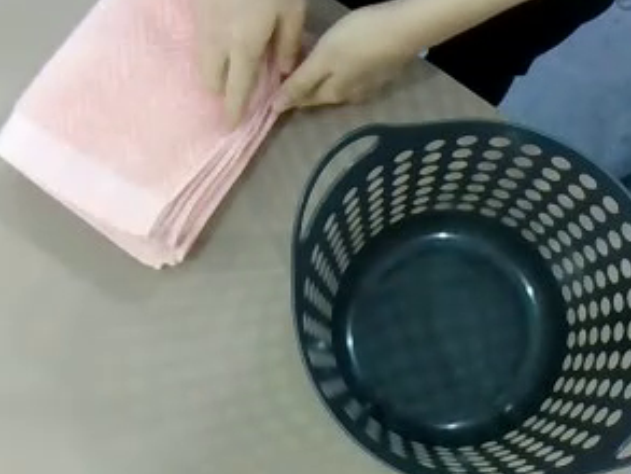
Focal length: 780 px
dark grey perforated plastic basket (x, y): <578, 279>
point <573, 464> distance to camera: 0.493 m
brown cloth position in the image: brown cloth not visible
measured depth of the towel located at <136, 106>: 0.658 m
